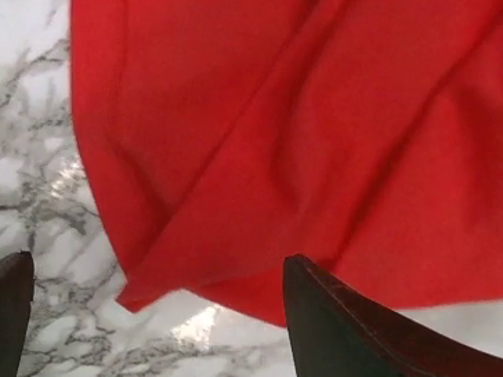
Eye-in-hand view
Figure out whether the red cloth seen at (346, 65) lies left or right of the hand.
right
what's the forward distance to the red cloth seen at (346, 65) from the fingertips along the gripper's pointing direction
7.0 cm
